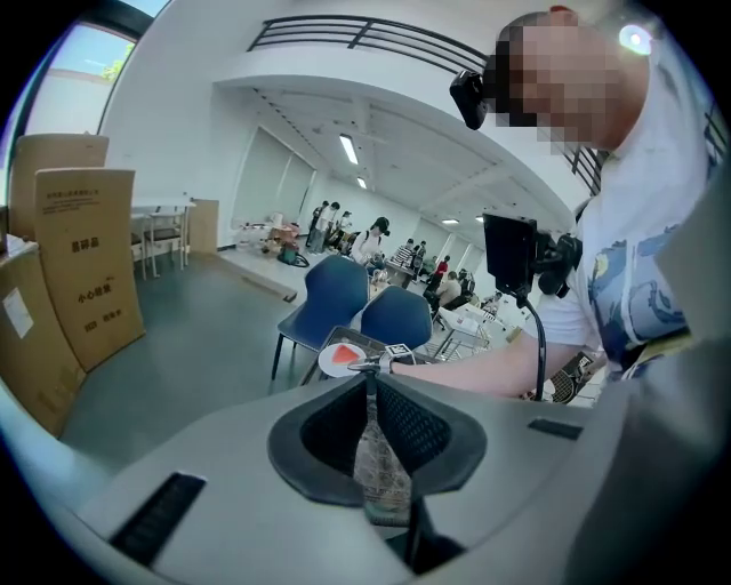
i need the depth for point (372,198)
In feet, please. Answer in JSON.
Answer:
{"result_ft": 16.3}
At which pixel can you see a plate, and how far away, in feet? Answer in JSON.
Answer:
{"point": [334, 368], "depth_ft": 1.7}
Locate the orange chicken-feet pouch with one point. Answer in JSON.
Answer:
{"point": null}
